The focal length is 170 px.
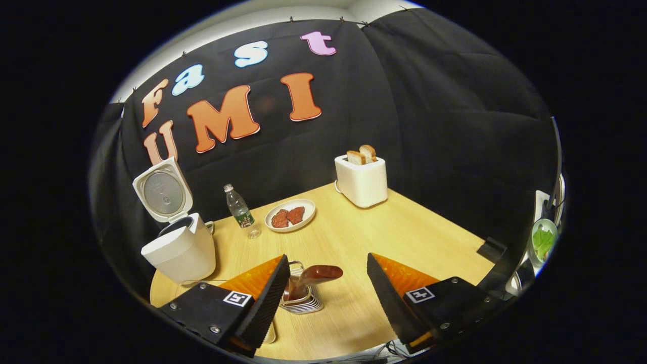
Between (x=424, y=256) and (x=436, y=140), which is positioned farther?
(x=436, y=140)

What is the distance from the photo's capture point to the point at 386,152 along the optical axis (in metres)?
0.920

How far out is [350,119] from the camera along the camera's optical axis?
795mm

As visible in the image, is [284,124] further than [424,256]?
Yes

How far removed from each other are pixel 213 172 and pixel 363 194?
733 millimetres

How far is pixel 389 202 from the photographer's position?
20.71 inches

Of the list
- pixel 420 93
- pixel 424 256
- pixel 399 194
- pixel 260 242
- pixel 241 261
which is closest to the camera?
pixel 424 256

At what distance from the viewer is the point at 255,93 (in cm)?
61.6

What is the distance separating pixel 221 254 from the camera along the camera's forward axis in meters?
0.440

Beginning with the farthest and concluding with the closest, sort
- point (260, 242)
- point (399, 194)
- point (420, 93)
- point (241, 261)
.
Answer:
1. point (420, 93)
2. point (399, 194)
3. point (260, 242)
4. point (241, 261)

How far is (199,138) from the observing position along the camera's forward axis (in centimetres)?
60.0

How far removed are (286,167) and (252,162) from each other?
174mm

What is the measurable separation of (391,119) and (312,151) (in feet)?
1.770

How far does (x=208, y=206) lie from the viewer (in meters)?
0.731

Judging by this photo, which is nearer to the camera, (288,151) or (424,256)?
(424,256)

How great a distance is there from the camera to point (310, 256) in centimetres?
38.4

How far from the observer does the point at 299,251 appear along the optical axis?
1.345 feet

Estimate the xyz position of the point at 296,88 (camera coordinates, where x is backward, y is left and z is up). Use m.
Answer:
(-0.666, 0.143, 0.551)

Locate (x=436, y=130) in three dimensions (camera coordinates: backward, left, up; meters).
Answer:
(-0.644, -0.575, 0.322)

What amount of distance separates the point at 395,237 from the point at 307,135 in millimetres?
649

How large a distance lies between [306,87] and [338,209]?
687 mm

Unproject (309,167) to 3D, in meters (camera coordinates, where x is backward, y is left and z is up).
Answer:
(-0.827, 0.082, 0.106)

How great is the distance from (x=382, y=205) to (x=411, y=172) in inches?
20.85
